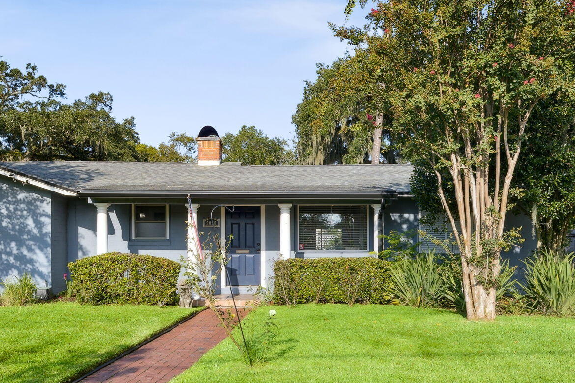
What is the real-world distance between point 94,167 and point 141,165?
1.46m

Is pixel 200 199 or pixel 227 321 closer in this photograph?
pixel 227 321

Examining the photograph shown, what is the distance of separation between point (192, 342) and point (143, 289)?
11.8 feet

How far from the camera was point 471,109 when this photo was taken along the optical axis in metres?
8.80

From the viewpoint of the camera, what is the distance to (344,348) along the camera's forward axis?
7422 mm

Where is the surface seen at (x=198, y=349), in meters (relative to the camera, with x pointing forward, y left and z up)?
(7.95, 1.37, -2.44)

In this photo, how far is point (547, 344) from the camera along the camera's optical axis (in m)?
7.69

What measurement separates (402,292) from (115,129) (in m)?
24.2

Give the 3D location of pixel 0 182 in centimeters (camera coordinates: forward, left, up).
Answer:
(1324, 737, 21)

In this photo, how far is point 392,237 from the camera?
13.3m

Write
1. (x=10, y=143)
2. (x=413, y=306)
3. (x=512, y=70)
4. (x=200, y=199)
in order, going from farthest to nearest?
(x=10, y=143), (x=200, y=199), (x=413, y=306), (x=512, y=70)

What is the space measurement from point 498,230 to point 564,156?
3.01m

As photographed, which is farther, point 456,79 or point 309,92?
point 309,92

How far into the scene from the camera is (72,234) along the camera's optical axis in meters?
14.2

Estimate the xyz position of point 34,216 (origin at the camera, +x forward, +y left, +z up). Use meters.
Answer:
(13.21, 6.48, -0.65)

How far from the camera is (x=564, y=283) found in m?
10.1

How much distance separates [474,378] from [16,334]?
684 cm

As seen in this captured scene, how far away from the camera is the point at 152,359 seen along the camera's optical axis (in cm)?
734

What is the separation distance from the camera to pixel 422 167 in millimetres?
12409

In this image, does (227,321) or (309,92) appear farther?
(309,92)

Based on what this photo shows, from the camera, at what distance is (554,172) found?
1162 centimetres

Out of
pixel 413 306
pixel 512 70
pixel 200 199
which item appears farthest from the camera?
pixel 200 199

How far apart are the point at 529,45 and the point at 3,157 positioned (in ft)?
100
